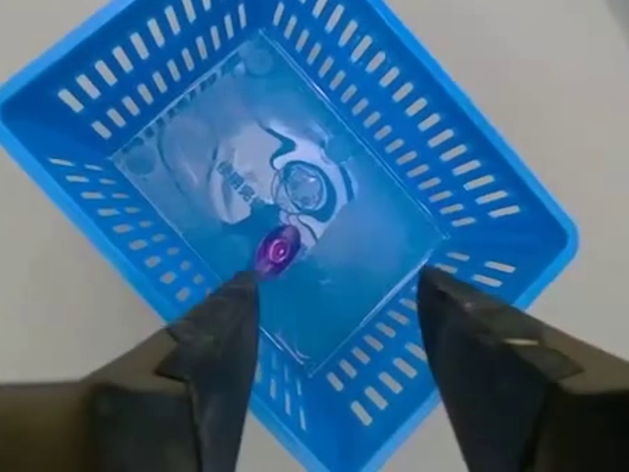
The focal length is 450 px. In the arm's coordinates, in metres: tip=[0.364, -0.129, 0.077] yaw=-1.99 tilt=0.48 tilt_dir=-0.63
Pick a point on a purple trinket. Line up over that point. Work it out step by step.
Purple trinket: at (278, 250)
Where the gripper would land: (297, 285)
Gap right in the image ≈ -0.008 m
Gap up in the image ≈ 0.014 m
Image right, in the arm's axes = (cos(yaw), sin(yaw)) = (cos(-1.99), sin(-1.99)) = (-0.407, -0.913)
Image up, in the arm's axes = (-sin(yaw), cos(yaw)) = (0.913, -0.407)
Move = gap right × image right + gap up × image up = -0.008 × (-0.407, -0.913) + 0.014 × (0.913, -0.407) = (0.016, 0.002) m
New position = tip + move = (0.364, -0.129) + (0.016, 0.002) = (0.380, -0.127) m
Distance to move = √(0.016² + 0.002²) = 0.016 m
Already lined up (within 0.02 m)? 0.016 < 0.02, so yes
